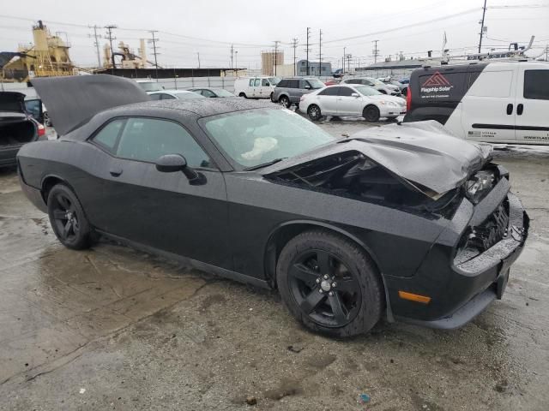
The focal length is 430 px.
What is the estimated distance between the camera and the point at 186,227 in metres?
3.28

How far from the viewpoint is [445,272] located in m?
2.28

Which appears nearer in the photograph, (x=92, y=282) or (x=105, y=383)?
(x=105, y=383)

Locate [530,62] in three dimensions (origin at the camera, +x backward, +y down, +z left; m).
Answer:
(-8.28, -2.76, -4.92)

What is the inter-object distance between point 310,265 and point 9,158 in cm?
739

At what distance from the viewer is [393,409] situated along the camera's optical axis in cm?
216

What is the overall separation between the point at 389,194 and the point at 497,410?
4.26 ft

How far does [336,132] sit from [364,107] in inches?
116

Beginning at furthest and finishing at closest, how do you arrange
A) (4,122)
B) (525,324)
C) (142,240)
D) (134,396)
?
(4,122), (142,240), (525,324), (134,396)

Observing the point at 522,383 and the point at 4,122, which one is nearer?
the point at 522,383

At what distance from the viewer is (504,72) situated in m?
8.22

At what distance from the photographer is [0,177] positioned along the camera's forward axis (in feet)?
27.1

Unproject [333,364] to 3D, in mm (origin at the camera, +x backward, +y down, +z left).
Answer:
(-2529, 934, -345)

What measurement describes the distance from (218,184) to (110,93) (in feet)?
8.87

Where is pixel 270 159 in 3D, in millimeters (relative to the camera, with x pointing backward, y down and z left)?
(-3271, -348, 29)

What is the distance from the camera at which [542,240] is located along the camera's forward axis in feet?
14.1

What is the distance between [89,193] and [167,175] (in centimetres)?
107

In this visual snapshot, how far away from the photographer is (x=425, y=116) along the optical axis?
9016 mm

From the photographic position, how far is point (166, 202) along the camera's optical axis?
131 inches

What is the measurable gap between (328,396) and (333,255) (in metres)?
0.77

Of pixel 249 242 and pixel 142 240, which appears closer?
pixel 249 242

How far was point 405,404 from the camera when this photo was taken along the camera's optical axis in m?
2.20

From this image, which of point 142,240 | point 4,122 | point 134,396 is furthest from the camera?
point 4,122
